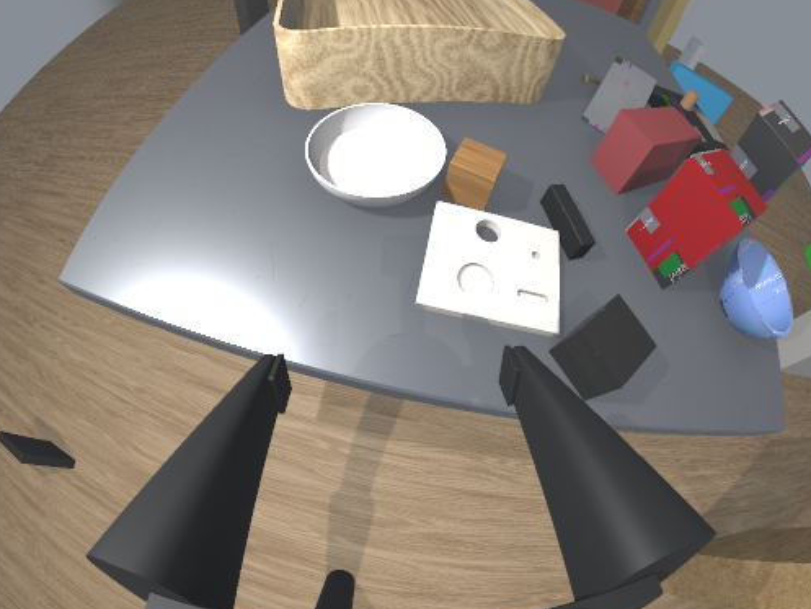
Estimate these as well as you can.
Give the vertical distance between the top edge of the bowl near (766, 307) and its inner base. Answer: 4.5 centimeters
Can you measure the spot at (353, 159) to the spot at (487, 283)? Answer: 14.7 centimeters
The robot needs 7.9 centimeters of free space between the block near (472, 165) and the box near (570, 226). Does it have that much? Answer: nope
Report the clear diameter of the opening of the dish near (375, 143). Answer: 10.6 centimeters
